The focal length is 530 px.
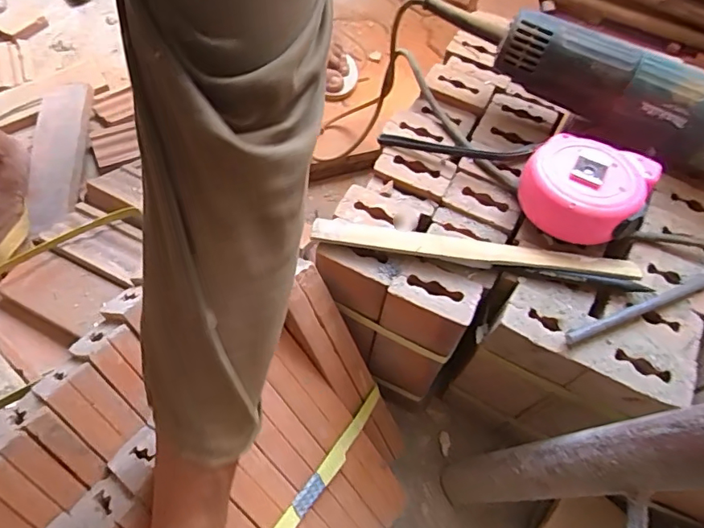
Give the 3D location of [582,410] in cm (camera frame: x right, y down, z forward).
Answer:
(18.1, 11.5, 42.2)

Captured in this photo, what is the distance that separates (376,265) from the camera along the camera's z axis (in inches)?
15.71

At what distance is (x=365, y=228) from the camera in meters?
0.412

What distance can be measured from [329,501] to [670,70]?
1.431ft

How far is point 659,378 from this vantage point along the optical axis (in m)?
0.363

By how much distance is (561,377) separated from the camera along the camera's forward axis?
0.394 metres

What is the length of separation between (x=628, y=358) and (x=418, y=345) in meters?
0.150

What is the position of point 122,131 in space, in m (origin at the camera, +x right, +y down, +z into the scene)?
(-0.315, -0.182, 0.714)

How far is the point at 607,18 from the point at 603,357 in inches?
28.40

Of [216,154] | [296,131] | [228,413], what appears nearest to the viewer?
[216,154]

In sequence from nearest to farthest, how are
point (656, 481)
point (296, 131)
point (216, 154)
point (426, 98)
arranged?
point (216, 154), point (296, 131), point (656, 481), point (426, 98)

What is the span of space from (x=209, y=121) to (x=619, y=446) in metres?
0.297

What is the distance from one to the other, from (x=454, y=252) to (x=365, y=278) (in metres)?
0.069

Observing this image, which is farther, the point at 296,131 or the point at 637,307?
the point at 637,307

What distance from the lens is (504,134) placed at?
473 millimetres

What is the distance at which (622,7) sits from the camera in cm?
86.1

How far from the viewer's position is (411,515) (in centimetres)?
52.7

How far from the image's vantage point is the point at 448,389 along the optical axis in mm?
536

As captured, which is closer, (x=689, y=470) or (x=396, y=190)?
(x=689, y=470)

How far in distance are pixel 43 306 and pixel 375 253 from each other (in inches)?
13.44

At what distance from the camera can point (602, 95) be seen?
1.368ft

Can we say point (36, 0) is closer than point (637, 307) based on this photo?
No

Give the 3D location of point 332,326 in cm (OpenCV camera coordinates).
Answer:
(-1.6, 5.0, 42.3)
